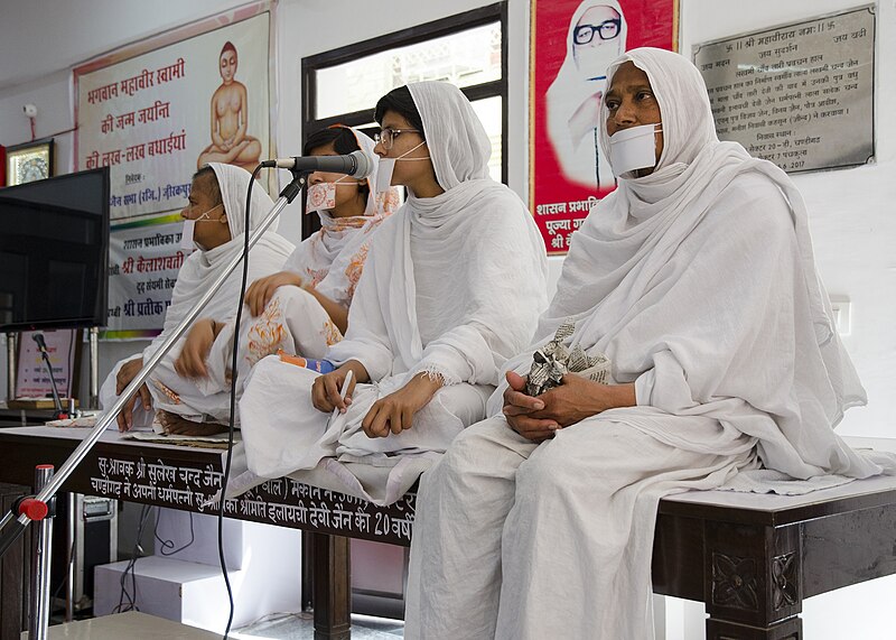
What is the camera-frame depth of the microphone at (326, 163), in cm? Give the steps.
Edge pixels: (264, 164), (374, 164)
Physical span across the view: about 23.6 cm
Span in pixels = 374 - 264 = 110 px
Focal length: about 980 px
Distance = focal length * physical span / span in pixels = 980 * 23.6 / 110 = 210.3 cm
